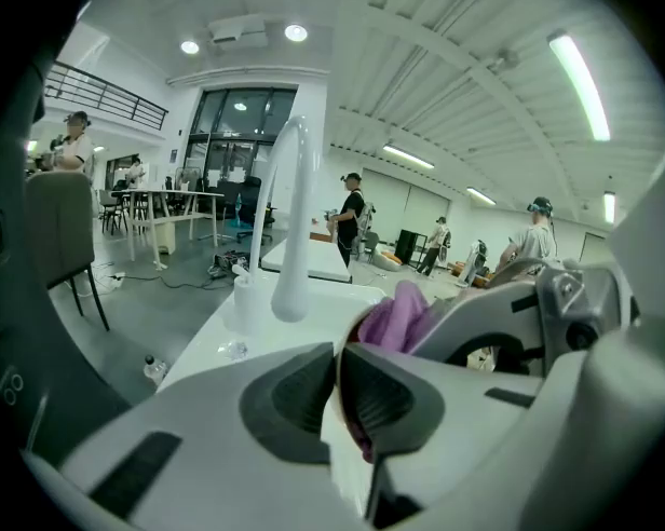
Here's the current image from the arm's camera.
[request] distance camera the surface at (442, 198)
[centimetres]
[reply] 450.9
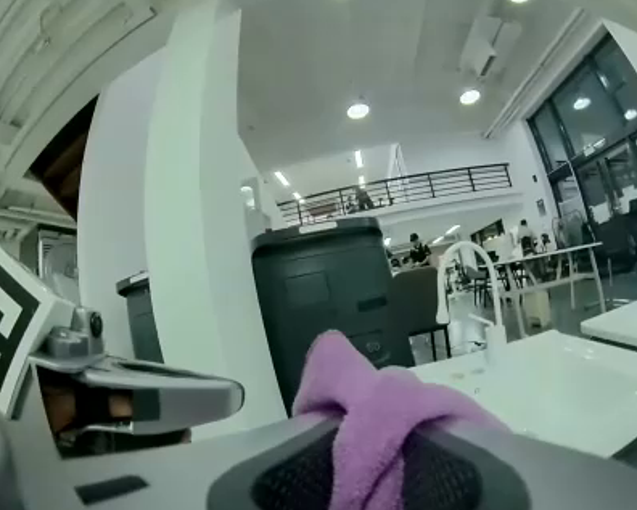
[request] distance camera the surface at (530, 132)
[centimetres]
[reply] 447.6
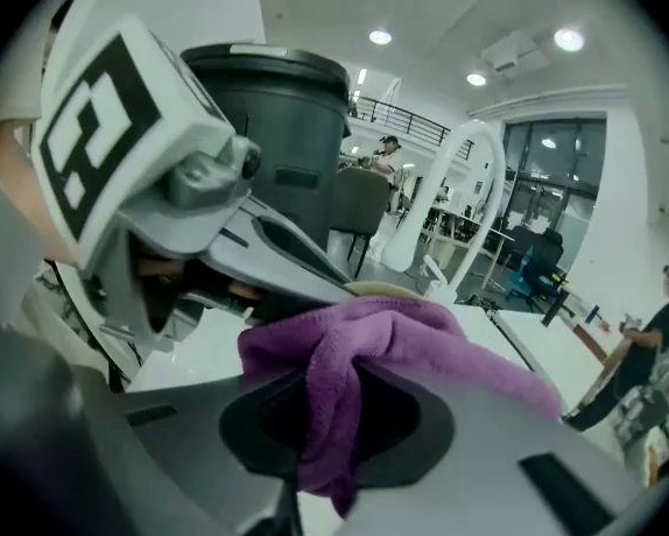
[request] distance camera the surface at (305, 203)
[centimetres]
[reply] 48.4
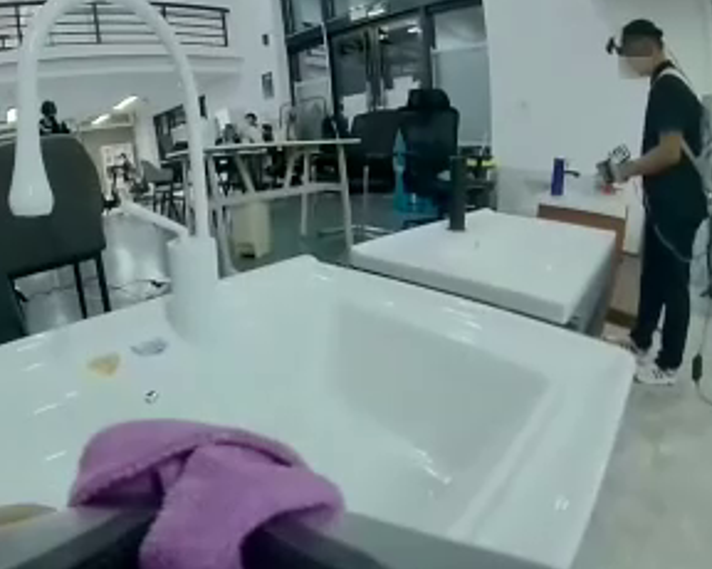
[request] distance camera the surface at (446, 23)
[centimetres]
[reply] 446.2
